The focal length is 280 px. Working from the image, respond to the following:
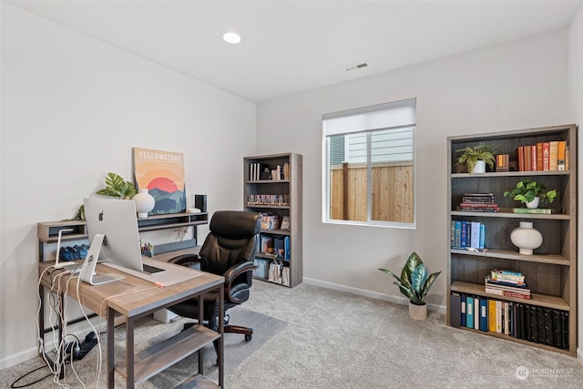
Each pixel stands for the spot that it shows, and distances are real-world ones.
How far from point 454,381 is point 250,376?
1.38 meters

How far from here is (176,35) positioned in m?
2.51

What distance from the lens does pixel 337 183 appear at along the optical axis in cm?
400

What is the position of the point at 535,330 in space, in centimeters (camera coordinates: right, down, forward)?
(202, 113, 230)

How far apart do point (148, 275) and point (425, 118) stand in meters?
3.01

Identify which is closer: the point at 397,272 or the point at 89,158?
the point at 89,158

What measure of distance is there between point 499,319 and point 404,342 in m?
0.89

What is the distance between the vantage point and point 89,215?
1.89 metres

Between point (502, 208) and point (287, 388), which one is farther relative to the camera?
point (502, 208)

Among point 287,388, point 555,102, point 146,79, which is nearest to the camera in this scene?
point 287,388

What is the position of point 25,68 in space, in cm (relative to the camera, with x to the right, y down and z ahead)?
(-205, -97, 214)

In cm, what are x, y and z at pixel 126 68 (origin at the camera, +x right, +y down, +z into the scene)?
(-165, -125, 277)

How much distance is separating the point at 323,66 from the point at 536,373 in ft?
10.6

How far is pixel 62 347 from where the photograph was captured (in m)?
2.08

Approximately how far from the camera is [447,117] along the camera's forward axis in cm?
291

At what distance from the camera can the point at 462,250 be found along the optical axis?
8.54ft

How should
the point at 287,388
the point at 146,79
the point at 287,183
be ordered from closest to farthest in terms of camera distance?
1. the point at 287,388
2. the point at 146,79
3. the point at 287,183

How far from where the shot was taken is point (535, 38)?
2510mm

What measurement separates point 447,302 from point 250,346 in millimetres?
1861

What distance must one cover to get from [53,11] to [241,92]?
211 centimetres

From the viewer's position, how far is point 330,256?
3.68 m

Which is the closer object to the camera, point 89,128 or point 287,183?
point 89,128

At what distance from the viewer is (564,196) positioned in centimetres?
232
